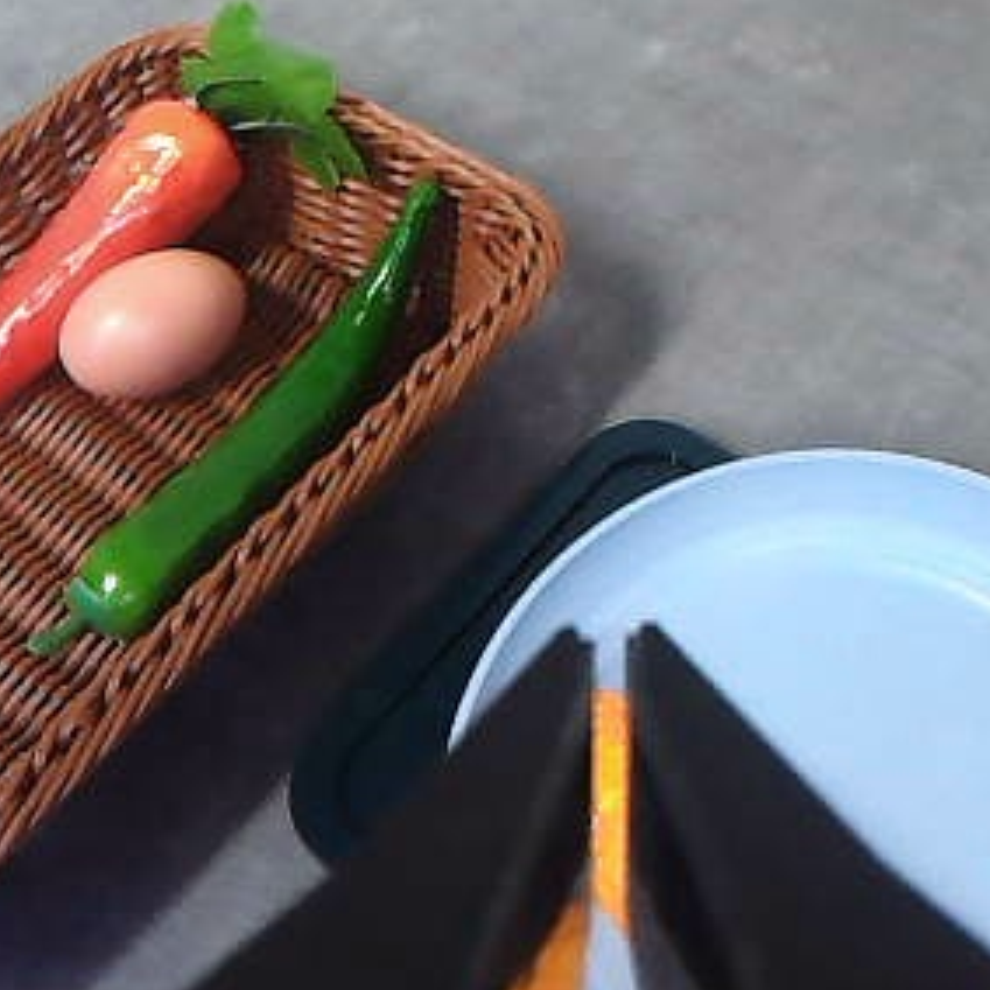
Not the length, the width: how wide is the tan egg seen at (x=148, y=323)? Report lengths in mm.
57mm
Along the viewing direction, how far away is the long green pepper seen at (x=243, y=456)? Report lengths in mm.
456mm
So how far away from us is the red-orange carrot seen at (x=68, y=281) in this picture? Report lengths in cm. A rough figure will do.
50cm
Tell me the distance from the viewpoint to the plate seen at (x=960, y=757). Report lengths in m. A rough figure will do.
0.41m
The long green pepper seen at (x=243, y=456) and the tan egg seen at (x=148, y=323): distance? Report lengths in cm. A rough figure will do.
6cm
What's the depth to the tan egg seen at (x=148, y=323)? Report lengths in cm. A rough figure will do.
49cm
